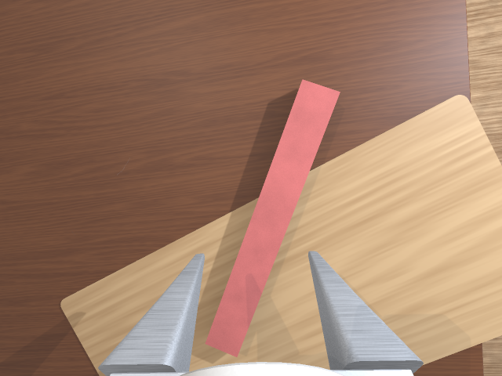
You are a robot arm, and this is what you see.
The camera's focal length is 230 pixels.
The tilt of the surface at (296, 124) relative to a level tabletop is 0 degrees.
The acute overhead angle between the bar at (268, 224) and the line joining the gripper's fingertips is 69 degrees.
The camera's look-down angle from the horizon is 83 degrees.
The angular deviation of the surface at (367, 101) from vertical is 90 degrees.
